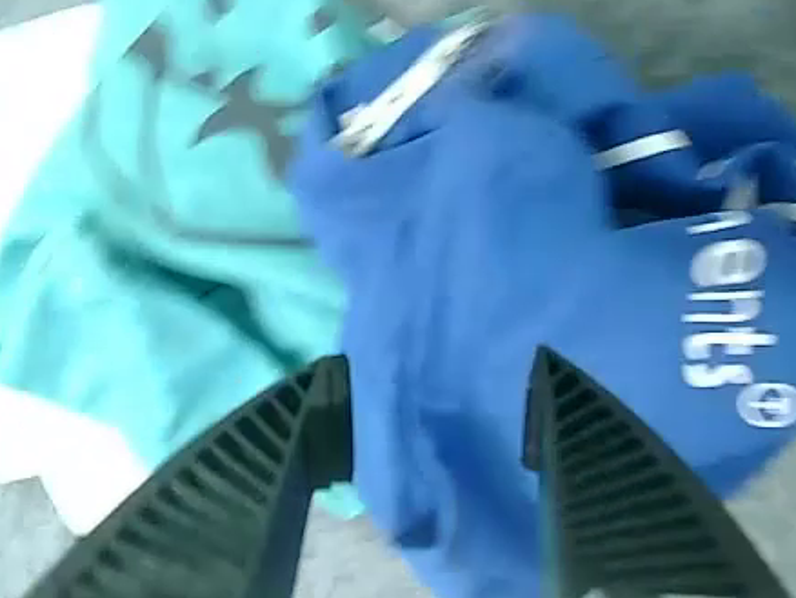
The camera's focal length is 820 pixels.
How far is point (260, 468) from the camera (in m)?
0.103
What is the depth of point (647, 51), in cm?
26.9
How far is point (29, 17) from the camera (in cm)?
33.9
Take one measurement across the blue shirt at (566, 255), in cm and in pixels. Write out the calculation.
Actual span ≈ 16.4 cm
Opposite edges: (406, 33), (736, 490)
Span in the image = sqrt((736 - 406)^2 + (490 - 33)^2) = 564 px
